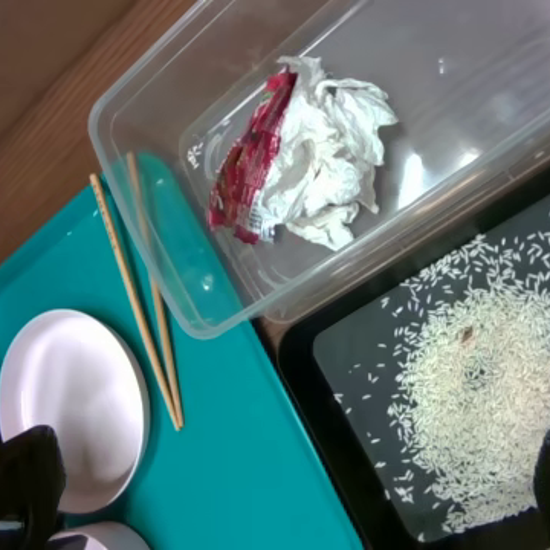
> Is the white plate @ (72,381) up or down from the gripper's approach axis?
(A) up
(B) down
B
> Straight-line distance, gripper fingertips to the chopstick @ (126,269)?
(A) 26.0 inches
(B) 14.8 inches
B
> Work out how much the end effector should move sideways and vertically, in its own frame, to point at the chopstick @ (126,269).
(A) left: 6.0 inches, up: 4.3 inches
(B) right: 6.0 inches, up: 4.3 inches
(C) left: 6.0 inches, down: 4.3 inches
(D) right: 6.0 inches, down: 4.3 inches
C
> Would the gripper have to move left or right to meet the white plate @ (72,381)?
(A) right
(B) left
B
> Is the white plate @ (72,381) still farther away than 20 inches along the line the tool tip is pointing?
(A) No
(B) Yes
A
